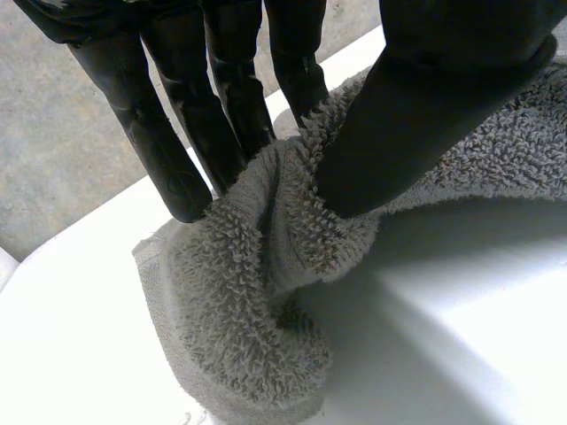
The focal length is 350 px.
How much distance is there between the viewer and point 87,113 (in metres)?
0.596

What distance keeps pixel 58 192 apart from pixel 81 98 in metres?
0.171

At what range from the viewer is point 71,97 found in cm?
57.9

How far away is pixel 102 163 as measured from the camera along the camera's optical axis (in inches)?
24.80

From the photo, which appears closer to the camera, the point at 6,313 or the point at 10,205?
the point at 6,313

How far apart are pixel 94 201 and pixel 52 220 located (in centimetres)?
7.8

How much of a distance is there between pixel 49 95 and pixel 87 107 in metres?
0.056

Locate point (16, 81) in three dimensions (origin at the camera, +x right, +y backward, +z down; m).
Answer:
(-0.424, -0.545, -0.213)

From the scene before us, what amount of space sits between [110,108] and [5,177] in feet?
0.680

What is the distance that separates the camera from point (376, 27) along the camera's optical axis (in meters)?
0.750

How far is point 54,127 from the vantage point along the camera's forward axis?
584 millimetres

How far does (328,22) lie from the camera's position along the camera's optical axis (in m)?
0.703

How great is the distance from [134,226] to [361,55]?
50.2 centimetres

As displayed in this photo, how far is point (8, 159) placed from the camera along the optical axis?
574 mm

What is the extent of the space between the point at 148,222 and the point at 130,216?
0.073 meters

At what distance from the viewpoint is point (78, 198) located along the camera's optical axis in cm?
63.3

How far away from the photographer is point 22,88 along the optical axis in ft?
1.808

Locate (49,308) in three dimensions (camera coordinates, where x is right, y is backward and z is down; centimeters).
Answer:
(-27.4, -40.2, 10.9)

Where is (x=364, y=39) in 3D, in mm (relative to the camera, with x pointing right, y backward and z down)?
(167, -718, -367)

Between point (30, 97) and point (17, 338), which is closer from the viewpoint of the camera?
point (17, 338)
